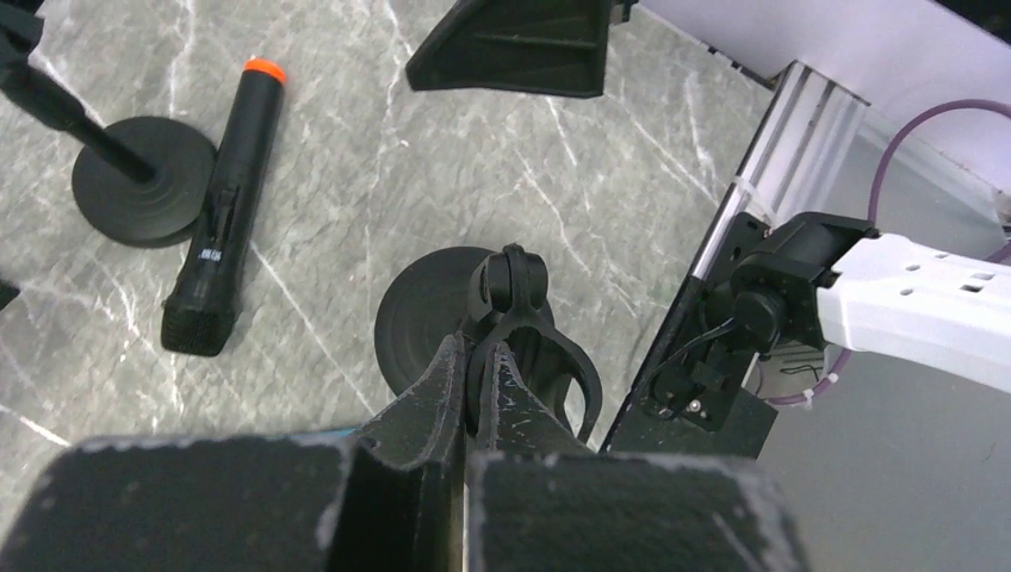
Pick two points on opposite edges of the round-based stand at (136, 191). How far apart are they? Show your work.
Physical size ~ 10.7 cm
Opposite edges: (121, 242), (159, 116)
Size in pixels = sqrt((159 - 121)**2 + (242 - 116)**2) = 132 px
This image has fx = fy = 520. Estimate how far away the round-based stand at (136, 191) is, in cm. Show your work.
Depth = focal length * physical size / size in pixels = 520 * 10.7 / 132 = 42.2 cm
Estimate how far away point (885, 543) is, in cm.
45.1
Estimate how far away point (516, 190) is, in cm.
46.4
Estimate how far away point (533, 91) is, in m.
0.215
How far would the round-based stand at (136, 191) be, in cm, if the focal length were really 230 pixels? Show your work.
Depth = focal length * physical size / size in pixels = 230 * 10.7 / 132 = 18.6 cm
